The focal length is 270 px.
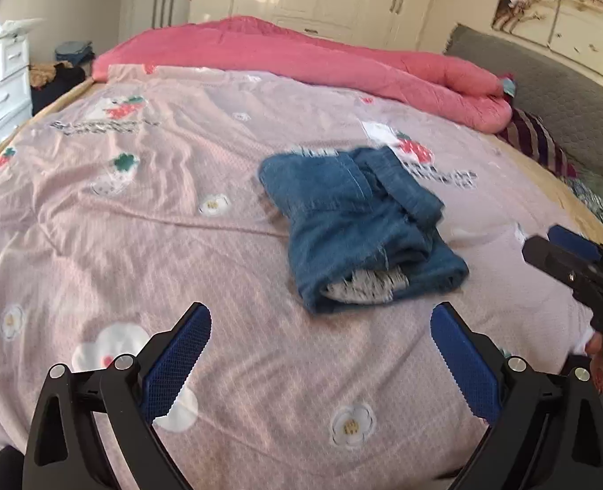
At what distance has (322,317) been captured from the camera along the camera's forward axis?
212 millimetres

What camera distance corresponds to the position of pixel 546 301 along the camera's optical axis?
9.89 inches

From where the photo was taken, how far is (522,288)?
261 mm

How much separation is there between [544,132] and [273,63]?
4.046 ft

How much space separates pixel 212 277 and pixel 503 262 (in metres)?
0.349

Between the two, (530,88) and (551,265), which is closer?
(551,265)

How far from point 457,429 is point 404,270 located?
6.09 inches

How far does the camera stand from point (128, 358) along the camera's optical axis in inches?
2.72

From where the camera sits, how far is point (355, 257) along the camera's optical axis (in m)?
0.191

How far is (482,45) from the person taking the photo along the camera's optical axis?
1.283m

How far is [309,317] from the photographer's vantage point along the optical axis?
209 millimetres

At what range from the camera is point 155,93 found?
1.591 ft

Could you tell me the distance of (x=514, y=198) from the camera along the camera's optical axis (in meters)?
0.435

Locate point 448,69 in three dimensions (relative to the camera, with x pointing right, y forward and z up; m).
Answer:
(0.630, 0.883, 0.763)

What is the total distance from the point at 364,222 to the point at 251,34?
2.610 feet

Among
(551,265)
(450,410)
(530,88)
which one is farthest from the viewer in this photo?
(530,88)

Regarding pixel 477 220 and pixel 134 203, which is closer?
pixel 134 203

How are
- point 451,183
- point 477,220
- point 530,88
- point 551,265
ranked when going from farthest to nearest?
1. point 530,88
2. point 451,183
3. point 477,220
4. point 551,265

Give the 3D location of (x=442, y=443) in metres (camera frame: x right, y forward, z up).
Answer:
(0.108, 0.153, -0.160)

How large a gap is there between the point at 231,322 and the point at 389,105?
0.689 metres

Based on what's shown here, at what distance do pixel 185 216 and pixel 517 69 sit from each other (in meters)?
2.019

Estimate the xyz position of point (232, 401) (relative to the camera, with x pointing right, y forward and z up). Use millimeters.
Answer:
(-47, 156, -103)

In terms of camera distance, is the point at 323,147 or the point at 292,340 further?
the point at 323,147
